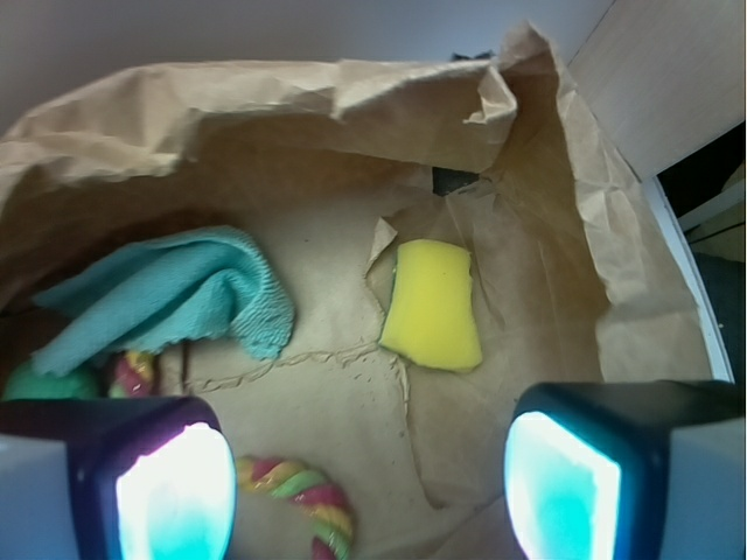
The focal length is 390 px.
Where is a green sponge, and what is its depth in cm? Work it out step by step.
Pixel: (433, 306)
Edge pixels: (427, 366), (451, 244)
Span in the image = √((451 - 427)² + (366 - 244)²) = 124 px
True span ≈ 5.6 cm
Distance = focal length × true span / span in the image = 390 × 5.6 / 124 = 17.6 cm
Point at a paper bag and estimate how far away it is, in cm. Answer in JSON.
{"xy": [585, 200], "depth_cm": 7.9}
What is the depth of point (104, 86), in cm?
9.9
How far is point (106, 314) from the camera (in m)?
0.162
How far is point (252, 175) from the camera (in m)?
0.181
